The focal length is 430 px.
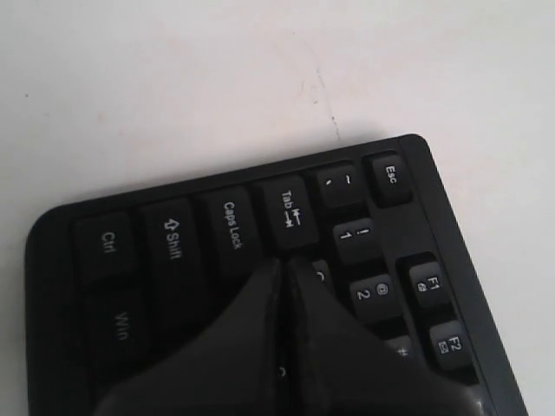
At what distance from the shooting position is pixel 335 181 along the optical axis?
0.143 metres

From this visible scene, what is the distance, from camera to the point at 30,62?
0.160 m

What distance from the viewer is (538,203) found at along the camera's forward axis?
0.179 metres

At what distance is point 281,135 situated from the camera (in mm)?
169

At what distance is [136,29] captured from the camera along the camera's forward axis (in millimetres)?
171

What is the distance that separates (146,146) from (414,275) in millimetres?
104

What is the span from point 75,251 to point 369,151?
0.330 ft

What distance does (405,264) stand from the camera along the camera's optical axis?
0.139 m

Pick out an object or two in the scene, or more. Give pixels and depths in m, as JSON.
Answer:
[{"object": "keys", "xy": [230, 227], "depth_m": 0.134}]

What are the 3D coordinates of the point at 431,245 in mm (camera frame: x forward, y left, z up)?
(143, -51, -18)

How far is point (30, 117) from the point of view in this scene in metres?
0.154

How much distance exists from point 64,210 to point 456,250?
12.7cm

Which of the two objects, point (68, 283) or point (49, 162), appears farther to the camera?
point (49, 162)

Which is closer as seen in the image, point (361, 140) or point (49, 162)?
point (49, 162)

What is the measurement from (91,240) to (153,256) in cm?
1.9

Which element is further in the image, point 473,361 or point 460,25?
point 460,25

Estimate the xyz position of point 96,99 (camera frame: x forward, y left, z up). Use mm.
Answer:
(160, 67, 34)

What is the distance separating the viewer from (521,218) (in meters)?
0.176
